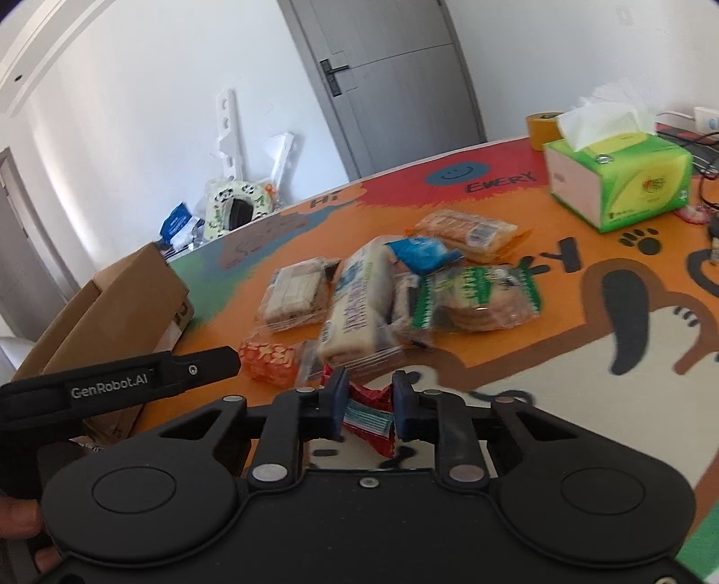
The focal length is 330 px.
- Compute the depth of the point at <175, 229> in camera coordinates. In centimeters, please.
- From where the picture was taken, the point at <175, 229> is about 186 cm away.
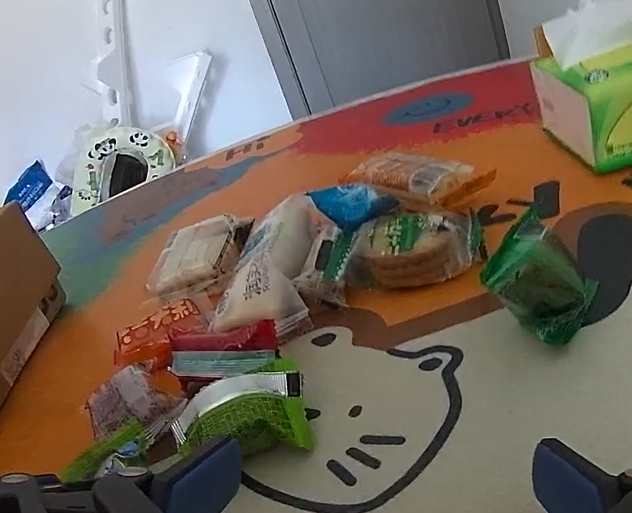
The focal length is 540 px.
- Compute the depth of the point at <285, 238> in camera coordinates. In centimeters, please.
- From where the picture was taken, the point at <285, 238> is about 30 cm away.
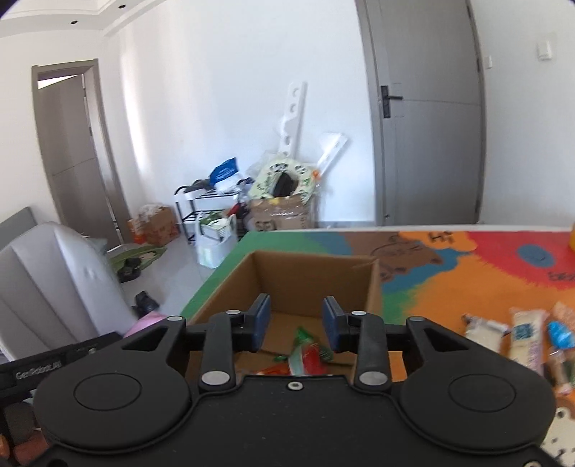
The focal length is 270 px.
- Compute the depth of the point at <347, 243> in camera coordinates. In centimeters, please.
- From where the picture was taken, the point at <347, 243> is about 52 cm away.
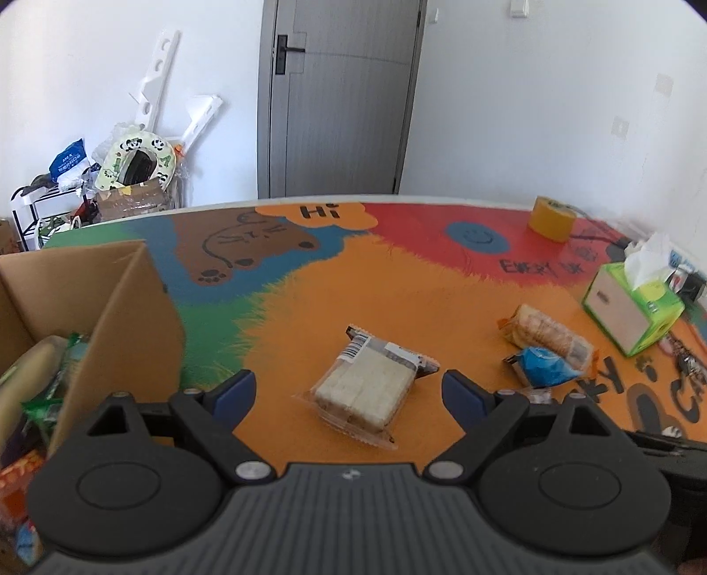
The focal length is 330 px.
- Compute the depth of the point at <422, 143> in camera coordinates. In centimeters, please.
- From where the picture was taken, the point at <422, 143> is about 160 cm away.
